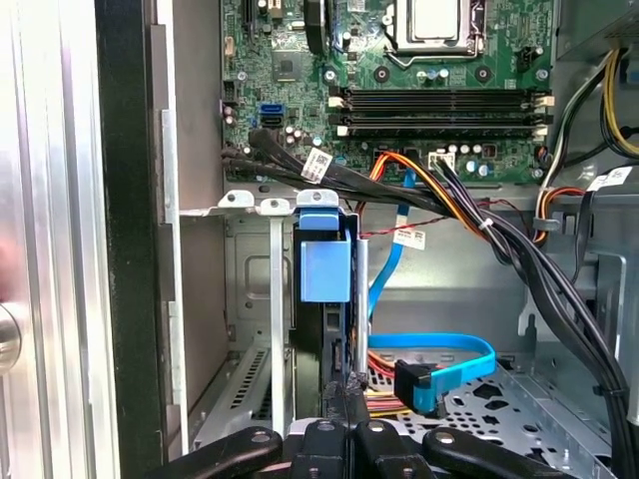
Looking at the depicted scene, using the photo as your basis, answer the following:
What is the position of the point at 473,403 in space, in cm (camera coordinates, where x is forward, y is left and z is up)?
(26.6, -10.5, -10.7)

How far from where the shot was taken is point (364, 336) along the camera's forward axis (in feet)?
0.59

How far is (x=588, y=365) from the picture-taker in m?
0.20

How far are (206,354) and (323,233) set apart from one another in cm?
14.3

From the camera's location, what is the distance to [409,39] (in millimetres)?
286

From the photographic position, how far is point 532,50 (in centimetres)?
28.3

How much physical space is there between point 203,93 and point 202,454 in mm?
224

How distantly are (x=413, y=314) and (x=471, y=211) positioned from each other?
11.5cm

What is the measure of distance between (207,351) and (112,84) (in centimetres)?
17.8

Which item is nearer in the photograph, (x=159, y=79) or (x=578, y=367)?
(x=159, y=79)

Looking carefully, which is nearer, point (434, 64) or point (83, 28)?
point (434, 64)

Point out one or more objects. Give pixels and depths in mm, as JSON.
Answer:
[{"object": "disk", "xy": [324, 300], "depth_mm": 170}]

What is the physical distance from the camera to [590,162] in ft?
1.00

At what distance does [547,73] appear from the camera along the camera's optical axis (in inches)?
11.36

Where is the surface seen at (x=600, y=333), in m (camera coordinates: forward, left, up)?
(0.205, -0.148, -0.047)

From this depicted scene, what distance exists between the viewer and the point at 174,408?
0.17 m

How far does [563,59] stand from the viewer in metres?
0.29

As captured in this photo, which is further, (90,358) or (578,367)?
(90,358)
